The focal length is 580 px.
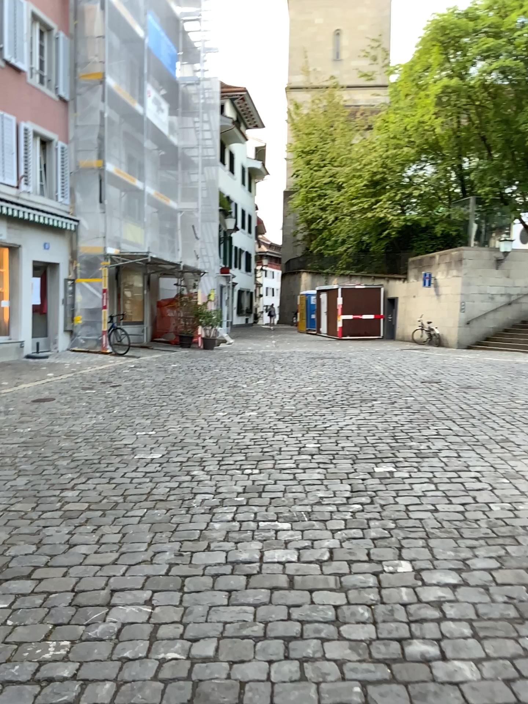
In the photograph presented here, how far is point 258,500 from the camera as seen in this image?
371cm

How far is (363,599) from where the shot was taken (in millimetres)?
2480

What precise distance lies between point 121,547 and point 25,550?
1.69 feet

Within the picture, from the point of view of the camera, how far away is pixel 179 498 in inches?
149

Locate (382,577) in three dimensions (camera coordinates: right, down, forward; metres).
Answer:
(0.53, 1.04, 2.66)

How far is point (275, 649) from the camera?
7.08 feet

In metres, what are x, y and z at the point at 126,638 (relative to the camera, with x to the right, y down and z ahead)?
(-0.53, 1.11, 2.25)

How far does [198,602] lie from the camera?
8.17 ft

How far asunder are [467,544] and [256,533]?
1101mm

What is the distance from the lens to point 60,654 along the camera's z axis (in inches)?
85.3

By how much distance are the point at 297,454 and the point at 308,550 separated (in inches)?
73.1

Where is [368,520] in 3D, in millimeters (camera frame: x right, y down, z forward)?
(593, 974, 3352)

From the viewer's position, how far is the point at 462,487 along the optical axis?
387 centimetres

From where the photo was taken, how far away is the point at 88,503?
147 inches

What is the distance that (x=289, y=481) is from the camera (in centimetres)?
411
